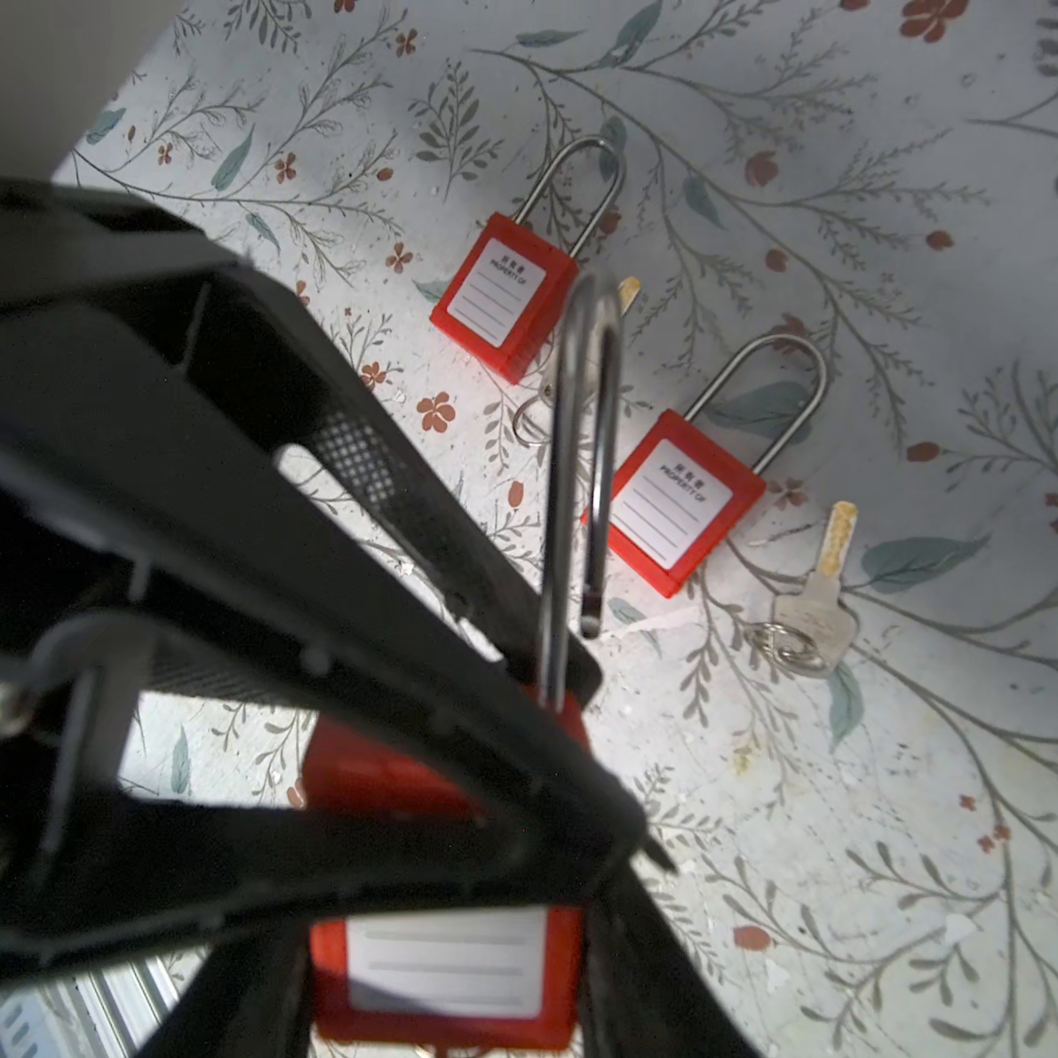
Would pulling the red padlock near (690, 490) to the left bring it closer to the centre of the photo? yes
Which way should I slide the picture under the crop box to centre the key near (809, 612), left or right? left
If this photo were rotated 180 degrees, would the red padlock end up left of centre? yes
